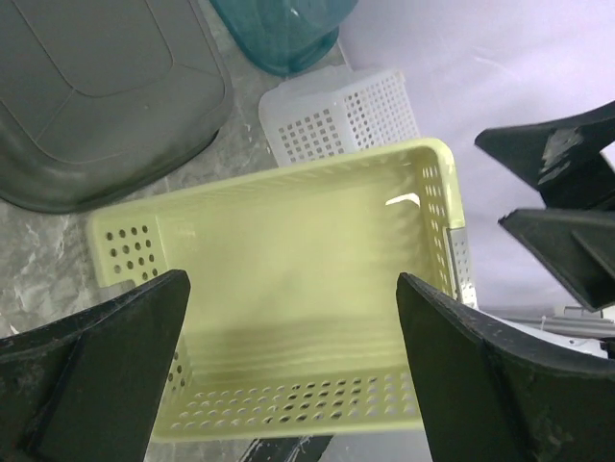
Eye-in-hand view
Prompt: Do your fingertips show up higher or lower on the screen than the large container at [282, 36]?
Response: lower

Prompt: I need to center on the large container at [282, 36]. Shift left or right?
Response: left

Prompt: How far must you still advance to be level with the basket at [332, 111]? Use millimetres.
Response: 344 mm

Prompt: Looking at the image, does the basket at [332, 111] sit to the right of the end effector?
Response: yes

